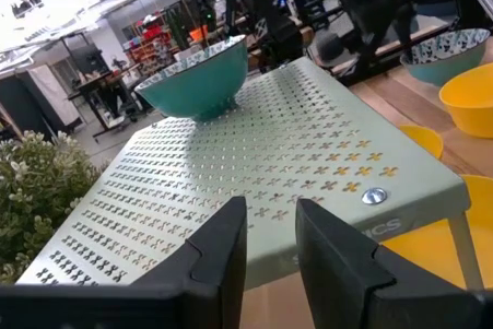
If something struck the leafy plant on its left as seen in the photo, would the leafy plant move toward the middle or the edge of the frame?
the middle
If the leafy plant were shoved to the right across the picture, would it head toward the middle or the edge?
the middle
